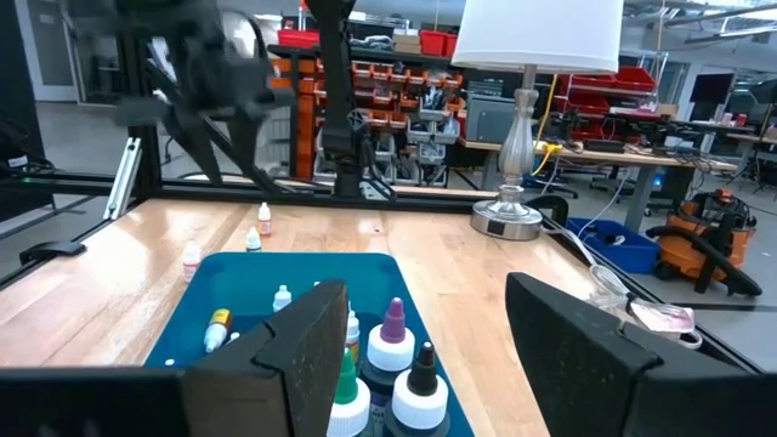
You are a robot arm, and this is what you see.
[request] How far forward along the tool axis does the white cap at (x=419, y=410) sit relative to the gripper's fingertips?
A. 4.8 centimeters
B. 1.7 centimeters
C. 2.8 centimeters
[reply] A. 4.8 centimeters
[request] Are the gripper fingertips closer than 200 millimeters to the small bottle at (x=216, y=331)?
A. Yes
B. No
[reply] B. No
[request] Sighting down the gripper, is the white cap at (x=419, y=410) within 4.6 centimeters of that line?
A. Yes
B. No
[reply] B. No
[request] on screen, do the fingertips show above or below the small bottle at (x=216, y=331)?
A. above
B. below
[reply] A. above
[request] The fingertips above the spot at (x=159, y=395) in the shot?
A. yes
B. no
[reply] A. yes
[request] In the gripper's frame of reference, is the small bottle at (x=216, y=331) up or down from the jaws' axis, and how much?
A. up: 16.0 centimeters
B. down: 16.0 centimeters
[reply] B. down: 16.0 centimeters
